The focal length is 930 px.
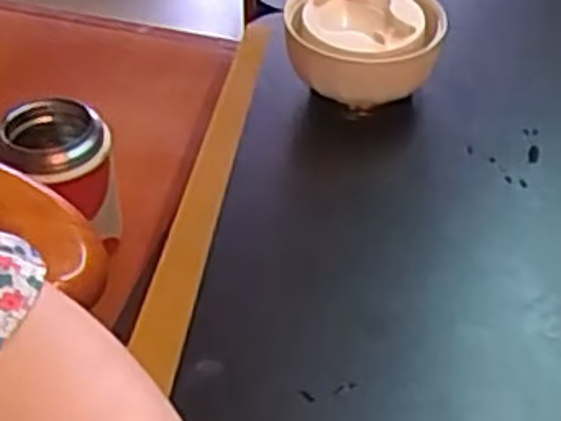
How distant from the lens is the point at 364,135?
52.5 cm

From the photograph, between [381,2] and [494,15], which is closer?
[381,2]

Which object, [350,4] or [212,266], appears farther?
[350,4]

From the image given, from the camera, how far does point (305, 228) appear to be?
1.521 feet

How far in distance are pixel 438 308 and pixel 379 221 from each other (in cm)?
6.5

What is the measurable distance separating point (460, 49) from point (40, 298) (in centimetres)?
34.4

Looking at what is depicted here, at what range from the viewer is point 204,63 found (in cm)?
111.9

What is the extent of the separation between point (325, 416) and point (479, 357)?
0.073 metres

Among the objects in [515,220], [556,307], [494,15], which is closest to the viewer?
[556,307]

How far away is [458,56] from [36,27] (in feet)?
2.293

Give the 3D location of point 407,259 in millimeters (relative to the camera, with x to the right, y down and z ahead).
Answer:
(62, 24, 447)

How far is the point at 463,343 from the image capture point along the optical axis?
1.344ft

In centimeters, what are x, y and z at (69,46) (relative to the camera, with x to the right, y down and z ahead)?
(-25.2, -19.9, 115.1)

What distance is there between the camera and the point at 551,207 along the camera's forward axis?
477mm

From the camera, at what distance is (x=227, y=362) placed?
0.403 m

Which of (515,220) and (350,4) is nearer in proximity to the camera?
(515,220)

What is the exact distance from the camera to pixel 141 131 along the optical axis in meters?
1.174

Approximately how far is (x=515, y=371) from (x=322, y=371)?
83mm

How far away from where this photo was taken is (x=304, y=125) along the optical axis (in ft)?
1.715

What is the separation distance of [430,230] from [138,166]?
2.521 feet

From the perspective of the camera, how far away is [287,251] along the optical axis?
0.452 meters

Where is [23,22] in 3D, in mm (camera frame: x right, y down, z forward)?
(-308, -229, 1157)

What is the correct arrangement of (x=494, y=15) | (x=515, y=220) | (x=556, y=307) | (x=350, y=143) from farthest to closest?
(x=494, y=15), (x=350, y=143), (x=515, y=220), (x=556, y=307)
